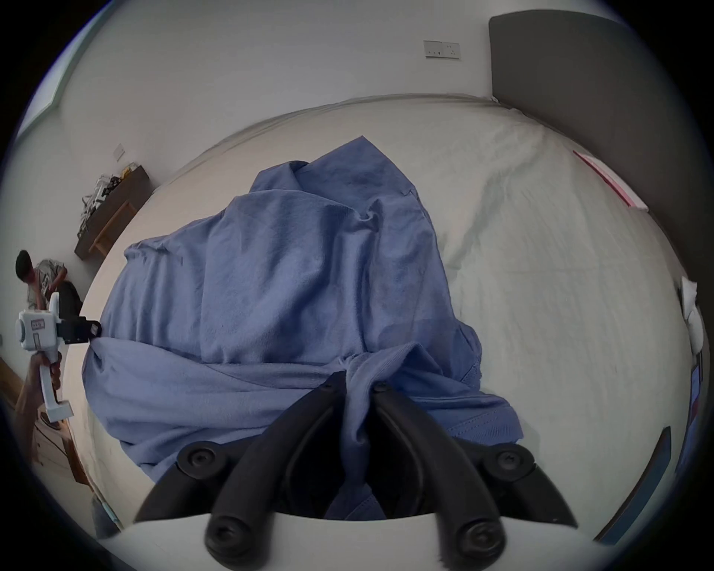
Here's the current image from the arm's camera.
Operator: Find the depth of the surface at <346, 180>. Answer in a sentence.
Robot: The depth is 18.5cm.
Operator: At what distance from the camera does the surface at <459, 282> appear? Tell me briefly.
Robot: About 13.5cm.
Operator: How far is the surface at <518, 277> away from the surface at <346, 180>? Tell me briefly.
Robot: Somewhere around 17.0cm.
